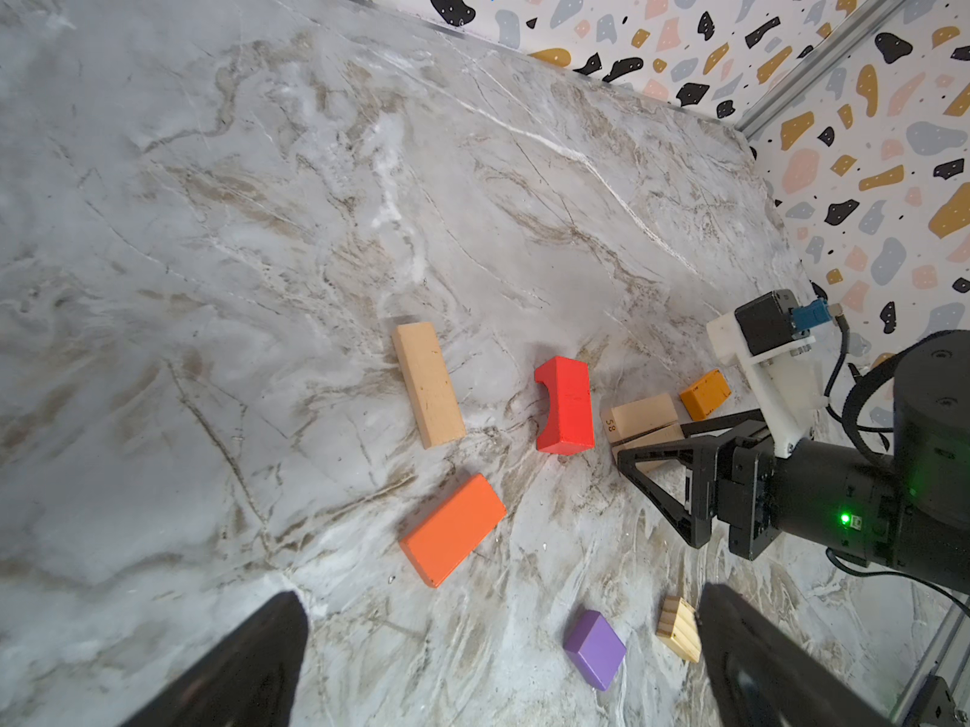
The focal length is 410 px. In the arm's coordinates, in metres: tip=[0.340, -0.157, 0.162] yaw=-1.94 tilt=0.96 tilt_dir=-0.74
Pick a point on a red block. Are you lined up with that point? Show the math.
Red block: pixel (566, 437)
Where the gripper would land if it went straight down: (365, 592)
Error right in the picture ≈ 0.115 m
Error up in the picture ≈ 0.086 m
Picture right, in the arm's axes = (cos(yaw), sin(yaw)) = (cos(-1.94), sin(-1.94)) = (-0.361, -0.933)
Picture up, in the arm's axes = (-sin(yaw), cos(yaw)) = (0.933, -0.361)
Move = error right × picture right + error up × picture up = 0.115 × (-0.361, -0.933) + 0.086 × (0.933, -0.361) = (0.039, -0.138) m
Target = tip + move = (0.340, -0.157) + (0.039, -0.138) = (0.379, -0.295) m
Length of the move = √(0.039² + (-0.138)²) = 0.143 m
Lined up (within 0.02 m)? 0.143 ≥ 0.02, so no
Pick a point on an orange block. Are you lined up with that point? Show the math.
Orange block: pixel (436, 546)
Where the gripper would land if it went straight down: (365, 592)
Error right in the picture ≈ 0.033 m
Error up in the picture ≈ 0.021 m
Picture right, in the arm's axes = (cos(yaw), sin(yaw)) = (cos(-1.94), sin(-1.94)) = (-0.361, -0.933)
Picture up, in the arm's axes = (-sin(yaw), cos(yaw)) = (0.933, -0.361)
Move = error right × picture right + error up × picture up = 0.033 × (-0.361, -0.933) + 0.021 × (0.933, -0.361) = (0.008, -0.038) m
Target = tip + move = (0.340, -0.157) + (0.008, -0.038) = (0.348, -0.195) m
Length of the move = √(0.008² + (-0.038)²) = 0.039 m
Lined up (within 0.02 m)? 0.039 ≥ 0.02, so no
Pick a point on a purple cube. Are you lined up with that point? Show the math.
Purple cube: pixel (594, 647)
Where the gripper would land if it went straight down: (365, 592)
Error right in the picture ≈ 0.140 m
Error up in the picture ≈ -0.033 m
Picture right, in the arm's axes = (cos(yaw), sin(yaw)) = (cos(-1.94), sin(-1.94)) = (-0.361, -0.933)
Picture up, in the arm's axes = (-sin(yaw), cos(yaw)) = (0.933, -0.361)
Move = error right × picture right + error up × picture up = 0.140 × (-0.361, -0.933) + (-0.033) × (0.933, -0.361) = (-0.081, -0.119) m
Target = tip + move = (0.340, -0.157) + (-0.081, -0.119) = (0.259, -0.276) m
Length of the move = √((-0.081)² + (-0.119)²) = 0.144 m
Lined up (within 0.02 m)? 0.144 ≥ 0.02, so no
